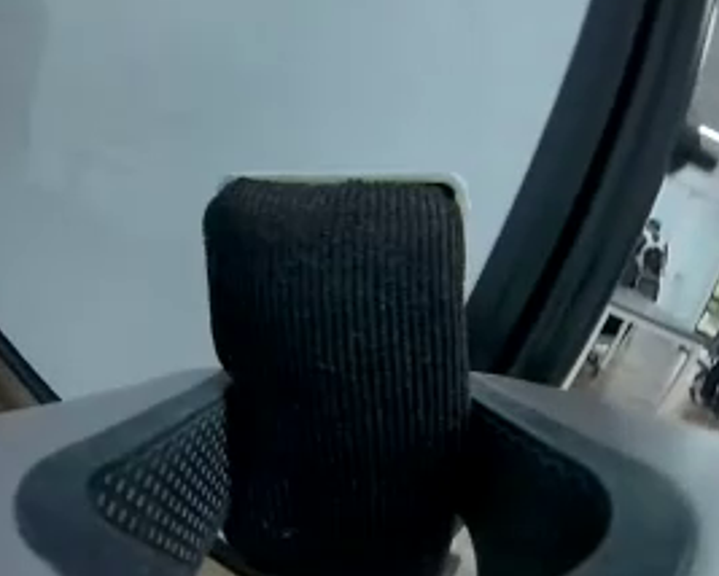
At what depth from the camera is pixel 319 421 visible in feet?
0.313

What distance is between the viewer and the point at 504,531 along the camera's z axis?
91 mm

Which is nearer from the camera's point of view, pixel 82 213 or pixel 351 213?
pixel 351 213

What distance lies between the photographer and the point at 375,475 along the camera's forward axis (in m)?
0.098

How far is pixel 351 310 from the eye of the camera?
0.087 m

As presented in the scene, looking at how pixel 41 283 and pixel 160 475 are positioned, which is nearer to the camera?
pixel 160 475

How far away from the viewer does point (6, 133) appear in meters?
0.196

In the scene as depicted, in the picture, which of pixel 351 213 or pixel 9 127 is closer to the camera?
pixel 351 213

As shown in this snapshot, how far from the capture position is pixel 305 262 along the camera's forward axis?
0.087 m

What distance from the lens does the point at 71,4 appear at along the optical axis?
16.6cm

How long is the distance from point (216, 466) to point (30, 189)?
0.708 ft

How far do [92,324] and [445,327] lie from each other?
8.60 inches

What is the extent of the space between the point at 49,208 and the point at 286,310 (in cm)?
20.9

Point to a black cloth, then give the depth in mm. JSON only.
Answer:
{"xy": [340, 367], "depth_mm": 90}

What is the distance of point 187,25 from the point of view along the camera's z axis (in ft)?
0.529

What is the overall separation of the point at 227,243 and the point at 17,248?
22.6cm

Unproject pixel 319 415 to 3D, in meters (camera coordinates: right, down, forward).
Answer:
(-0.009, 0.030, 0.095)

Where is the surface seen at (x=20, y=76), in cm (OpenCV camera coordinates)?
(-21.4, -11.8, 18.4)
